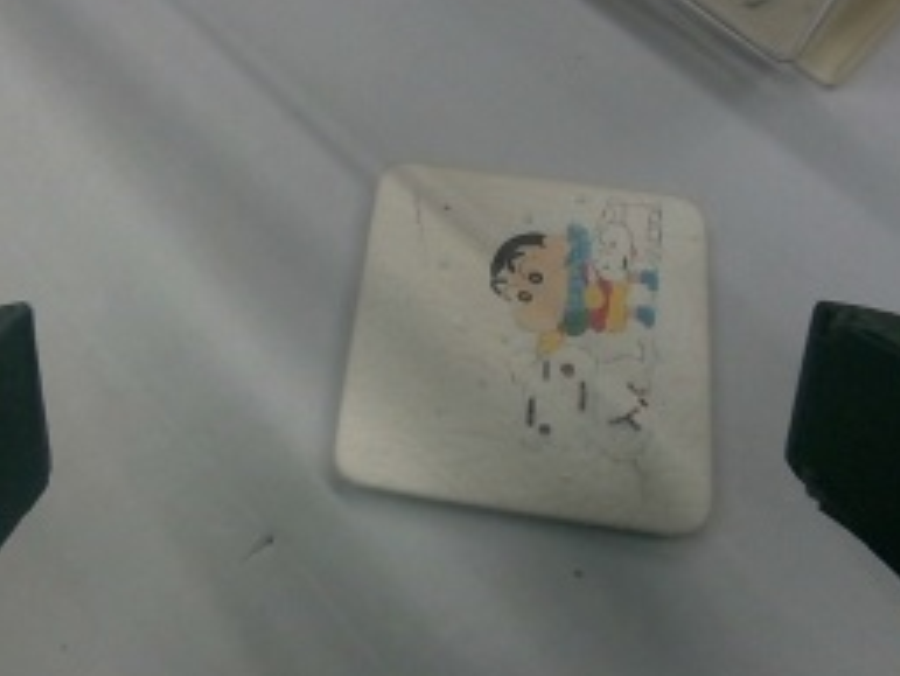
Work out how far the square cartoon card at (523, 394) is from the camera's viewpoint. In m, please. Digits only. 0.122
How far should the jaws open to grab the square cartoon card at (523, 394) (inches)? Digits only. 2.3
